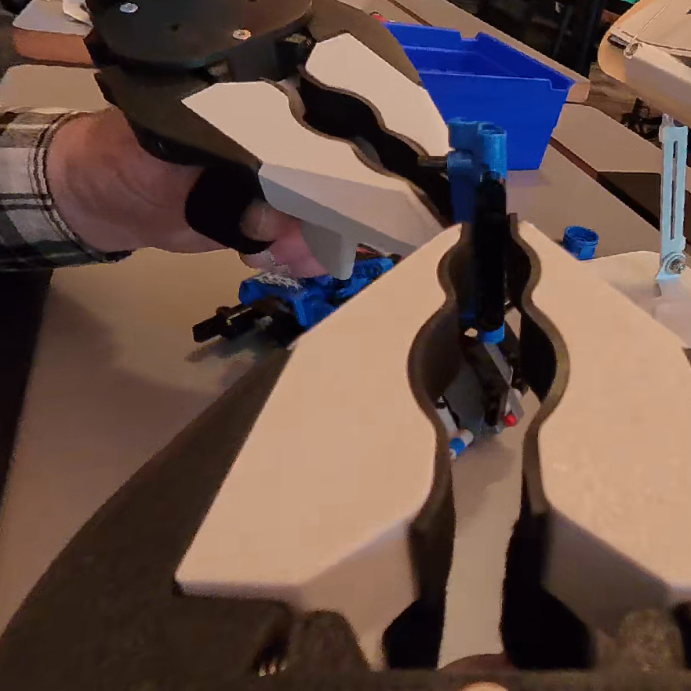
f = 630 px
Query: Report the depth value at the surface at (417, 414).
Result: 84 mm
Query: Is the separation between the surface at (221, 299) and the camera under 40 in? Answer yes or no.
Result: Yes
